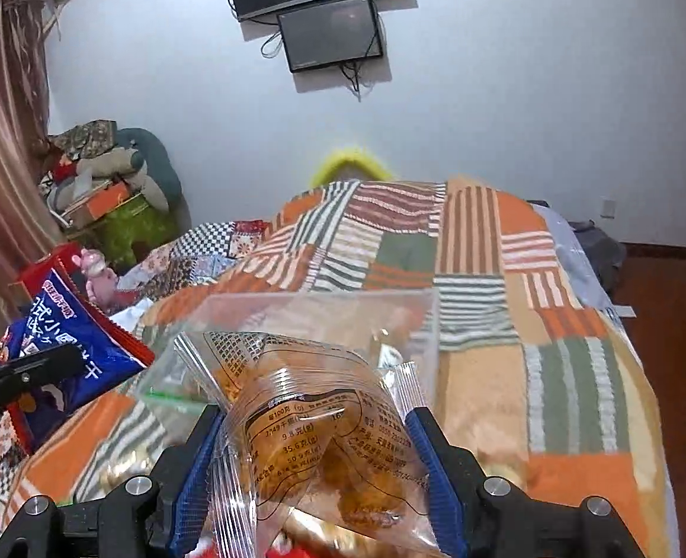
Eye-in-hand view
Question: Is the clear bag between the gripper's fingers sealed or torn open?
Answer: It looks sealed.

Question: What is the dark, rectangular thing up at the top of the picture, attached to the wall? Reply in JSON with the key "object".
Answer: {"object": "a dark, flat panel that looks like a wall-mounted screen, with cables hanging from it"}

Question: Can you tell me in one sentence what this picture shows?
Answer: A gripper holds a clear plastic package of brownish food in front of a bed with a colourful patchwork cover, in a room with pale walls.

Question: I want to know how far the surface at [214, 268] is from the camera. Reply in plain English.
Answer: The surface at [214, 268] has a depth from the camera of 1.11 meters.

